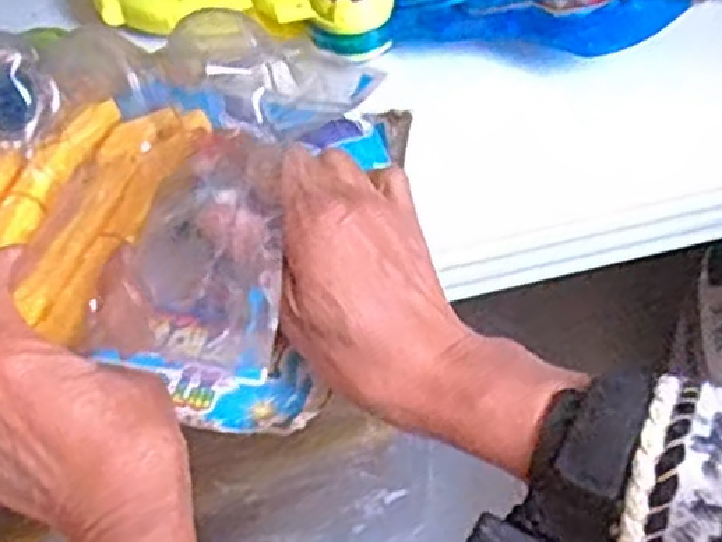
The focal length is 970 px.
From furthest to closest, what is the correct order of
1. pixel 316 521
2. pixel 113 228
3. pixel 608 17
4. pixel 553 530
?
pixel 316 521, pixel 608 17, pixel 113 228, pixel 553 530

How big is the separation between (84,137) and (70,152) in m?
0.011

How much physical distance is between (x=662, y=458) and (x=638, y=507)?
1.8 centimetres

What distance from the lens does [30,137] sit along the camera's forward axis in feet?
1.432

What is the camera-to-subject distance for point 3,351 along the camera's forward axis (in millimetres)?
351

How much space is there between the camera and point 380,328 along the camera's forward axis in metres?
0.354

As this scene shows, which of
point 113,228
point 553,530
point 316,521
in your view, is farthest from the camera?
point 316,521

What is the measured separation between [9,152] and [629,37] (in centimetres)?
30.4

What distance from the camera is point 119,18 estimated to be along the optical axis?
0.513m

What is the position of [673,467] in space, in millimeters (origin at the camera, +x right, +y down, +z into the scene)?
(101, 63, 313)

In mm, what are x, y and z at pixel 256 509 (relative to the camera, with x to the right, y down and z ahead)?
(-65, 147, 607)

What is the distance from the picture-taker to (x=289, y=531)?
2.027 feet

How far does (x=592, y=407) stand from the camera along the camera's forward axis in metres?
0.323

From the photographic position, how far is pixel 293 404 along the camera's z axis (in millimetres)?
389

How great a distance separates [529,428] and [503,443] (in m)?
0.011

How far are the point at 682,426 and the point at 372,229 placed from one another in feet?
0.433

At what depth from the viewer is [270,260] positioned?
36.9 centimetres

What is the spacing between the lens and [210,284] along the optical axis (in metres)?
0.415

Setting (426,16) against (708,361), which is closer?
(426,16)

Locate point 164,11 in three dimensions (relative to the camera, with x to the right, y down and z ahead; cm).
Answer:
(-10.2, -13.5, 50.1)

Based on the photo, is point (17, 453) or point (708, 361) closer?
point (17, 453)

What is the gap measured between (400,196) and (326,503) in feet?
0.916

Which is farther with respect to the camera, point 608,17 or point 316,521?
point 316,521
